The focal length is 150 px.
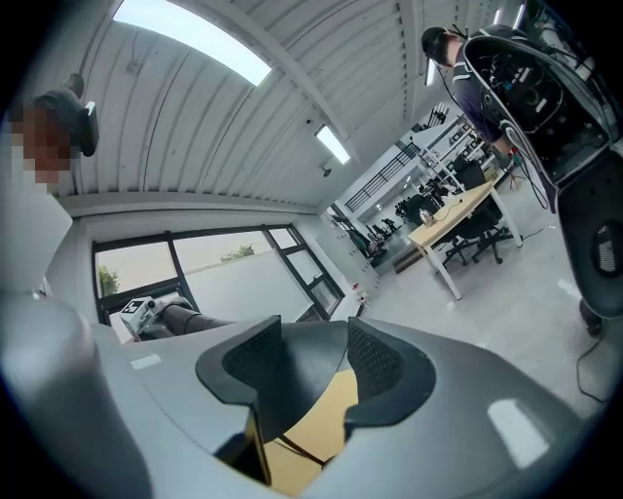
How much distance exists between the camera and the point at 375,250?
4.755 m

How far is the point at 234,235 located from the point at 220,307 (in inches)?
49.31

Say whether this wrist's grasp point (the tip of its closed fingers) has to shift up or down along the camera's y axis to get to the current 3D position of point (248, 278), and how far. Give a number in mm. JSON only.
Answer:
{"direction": "down", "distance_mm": 417}

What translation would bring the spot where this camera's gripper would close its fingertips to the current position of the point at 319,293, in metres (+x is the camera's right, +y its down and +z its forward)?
(0.145, 0.938, 2.815)

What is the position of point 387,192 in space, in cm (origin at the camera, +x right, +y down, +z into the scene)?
(327.5, -232.6, 580.7)

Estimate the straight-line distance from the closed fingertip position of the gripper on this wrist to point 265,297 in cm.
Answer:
209.8

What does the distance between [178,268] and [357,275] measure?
296.0cm

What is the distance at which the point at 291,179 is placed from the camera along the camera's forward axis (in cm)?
270.4

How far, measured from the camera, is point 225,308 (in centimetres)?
148.7

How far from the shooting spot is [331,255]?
317.6 centimetres

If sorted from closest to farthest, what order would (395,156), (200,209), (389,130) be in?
(200,209)
(389,130)
(395,156)

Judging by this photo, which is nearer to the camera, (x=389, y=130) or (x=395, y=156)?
(x=389, y=130)

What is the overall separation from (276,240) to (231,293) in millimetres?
1559

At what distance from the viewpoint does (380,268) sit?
150.69 inches

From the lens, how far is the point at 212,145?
1261mm

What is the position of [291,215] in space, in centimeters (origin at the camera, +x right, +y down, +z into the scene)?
(-50.7, -70.2, 339.1)

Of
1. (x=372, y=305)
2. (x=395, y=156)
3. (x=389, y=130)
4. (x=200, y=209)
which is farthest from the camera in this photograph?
(x=395, y=156)

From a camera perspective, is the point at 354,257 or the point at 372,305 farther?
the point at 354,257

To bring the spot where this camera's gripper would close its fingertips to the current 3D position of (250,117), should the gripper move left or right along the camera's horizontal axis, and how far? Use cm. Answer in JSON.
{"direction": "left", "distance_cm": 69.2}

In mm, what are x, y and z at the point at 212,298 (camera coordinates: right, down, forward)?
(-1158, 613, 1445)

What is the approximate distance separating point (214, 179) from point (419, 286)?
11.173 feet

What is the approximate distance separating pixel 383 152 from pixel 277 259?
155.33 inches

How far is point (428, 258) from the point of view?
1932 mm

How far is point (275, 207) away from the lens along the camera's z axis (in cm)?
286.4

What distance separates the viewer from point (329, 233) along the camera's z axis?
315.1 cm

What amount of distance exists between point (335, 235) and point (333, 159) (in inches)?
65.40

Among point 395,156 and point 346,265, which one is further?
point 395,156
